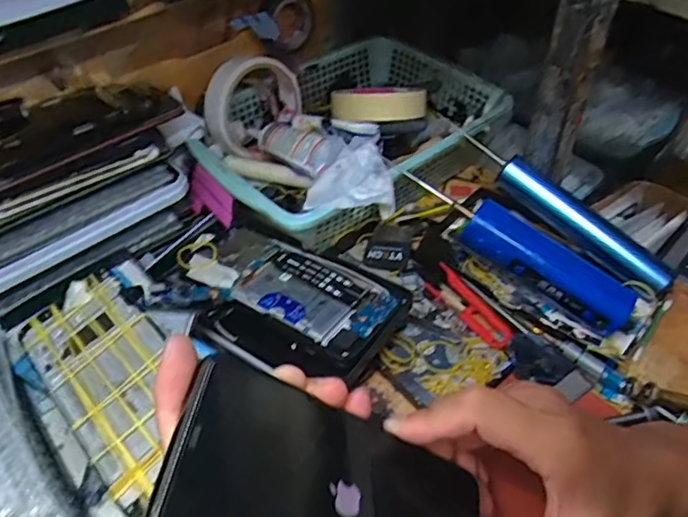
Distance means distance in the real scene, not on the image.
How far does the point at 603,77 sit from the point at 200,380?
760mm

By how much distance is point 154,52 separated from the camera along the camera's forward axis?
466mm

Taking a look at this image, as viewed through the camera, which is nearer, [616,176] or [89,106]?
[89,106]

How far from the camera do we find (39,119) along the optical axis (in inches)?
16.64

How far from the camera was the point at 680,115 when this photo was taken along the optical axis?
0.76 meters

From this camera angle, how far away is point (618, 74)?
2.542 ft

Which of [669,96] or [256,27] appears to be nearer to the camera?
[256,27]

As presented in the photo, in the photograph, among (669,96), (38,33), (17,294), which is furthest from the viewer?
(669,96)

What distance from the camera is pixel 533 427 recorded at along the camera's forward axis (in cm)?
25.1

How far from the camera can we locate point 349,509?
0.23 m

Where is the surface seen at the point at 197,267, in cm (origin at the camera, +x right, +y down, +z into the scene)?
(-10.9, 0.6, 42.3)

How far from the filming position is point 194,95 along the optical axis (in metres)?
0.50

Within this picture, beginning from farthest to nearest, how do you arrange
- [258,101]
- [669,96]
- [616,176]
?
1. [669,96]
2. [616,176]
3. [258,101]

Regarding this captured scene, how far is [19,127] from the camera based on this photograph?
0.42m

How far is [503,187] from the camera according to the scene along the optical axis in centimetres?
46.9

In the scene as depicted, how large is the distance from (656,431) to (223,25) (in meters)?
0.44

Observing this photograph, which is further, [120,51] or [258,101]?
[258,101]

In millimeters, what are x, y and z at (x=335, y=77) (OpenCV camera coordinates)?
(-9, -191, 594)

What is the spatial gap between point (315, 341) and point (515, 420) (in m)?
0.16

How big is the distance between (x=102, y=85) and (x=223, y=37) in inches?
4.42

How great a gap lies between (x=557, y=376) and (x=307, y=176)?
255 mm

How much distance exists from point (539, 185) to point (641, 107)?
449 mm

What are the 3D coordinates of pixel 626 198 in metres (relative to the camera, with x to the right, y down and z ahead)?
(0.318, -0.067, 0.636)
